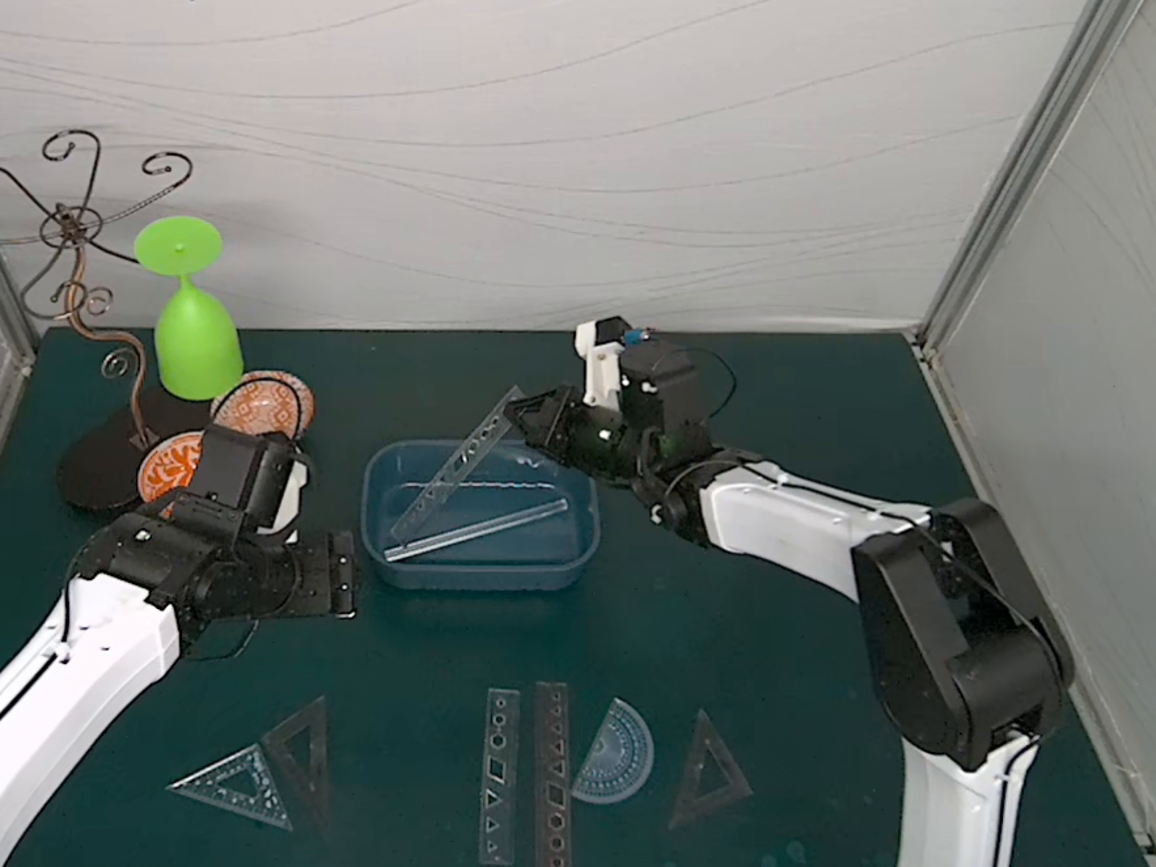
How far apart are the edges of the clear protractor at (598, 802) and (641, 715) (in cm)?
8.9
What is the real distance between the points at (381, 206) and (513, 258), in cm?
18.0
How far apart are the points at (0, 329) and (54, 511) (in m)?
0.288
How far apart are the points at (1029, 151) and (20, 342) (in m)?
1.209
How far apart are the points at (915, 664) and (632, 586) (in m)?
0.488
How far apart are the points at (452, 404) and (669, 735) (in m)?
0.441
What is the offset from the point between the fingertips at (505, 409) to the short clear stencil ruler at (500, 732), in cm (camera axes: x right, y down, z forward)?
-0.9, 30.6, -5.9
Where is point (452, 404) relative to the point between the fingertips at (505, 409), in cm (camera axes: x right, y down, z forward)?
-5.3, -0.9, 16.8
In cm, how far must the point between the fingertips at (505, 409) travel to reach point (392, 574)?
21.0
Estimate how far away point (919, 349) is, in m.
1.250
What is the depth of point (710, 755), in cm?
89.2
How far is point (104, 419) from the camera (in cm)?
112.1
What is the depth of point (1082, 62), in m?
0.954
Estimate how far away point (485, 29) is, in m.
0.952
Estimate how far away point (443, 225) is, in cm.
115.1
